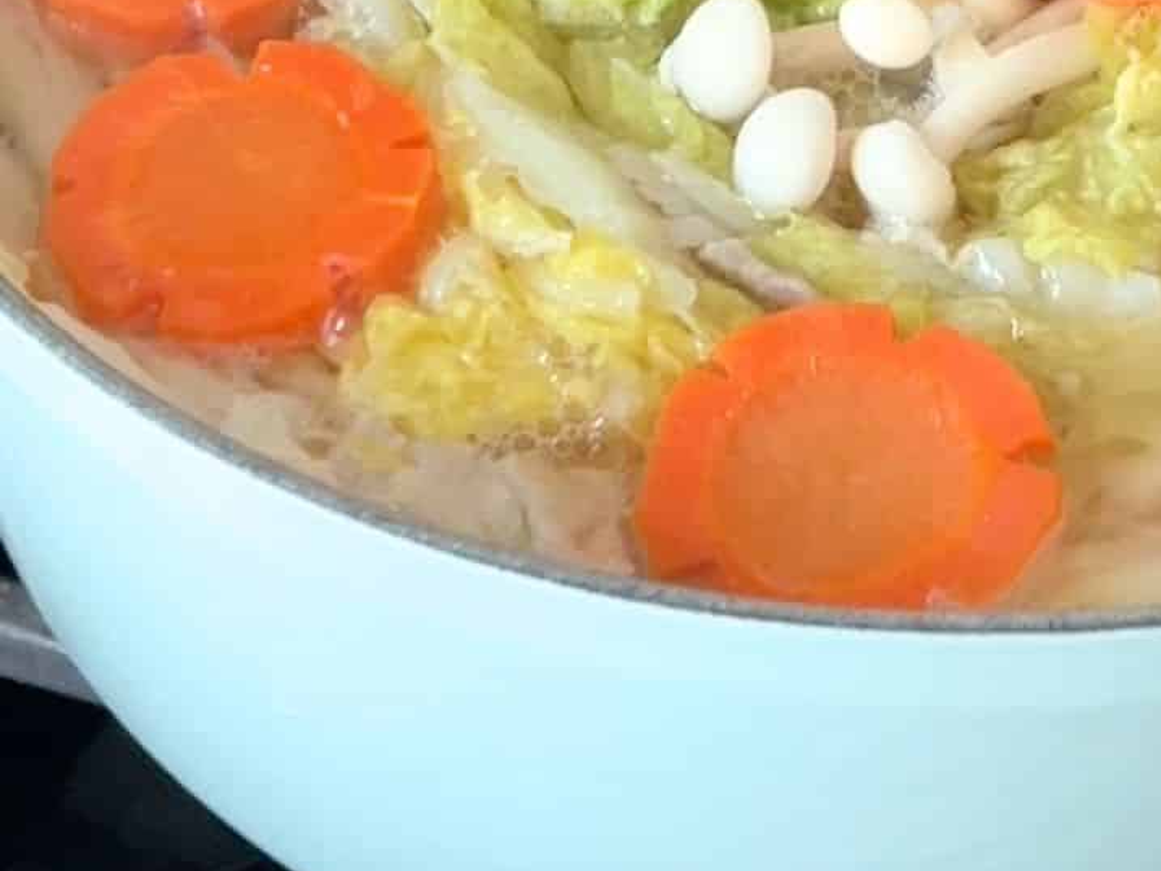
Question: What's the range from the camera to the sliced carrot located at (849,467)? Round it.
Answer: Close to 52 cm.

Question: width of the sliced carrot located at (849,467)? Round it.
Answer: About 4 cm.

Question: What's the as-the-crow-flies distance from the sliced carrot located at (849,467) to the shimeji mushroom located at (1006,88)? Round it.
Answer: ~6 cm

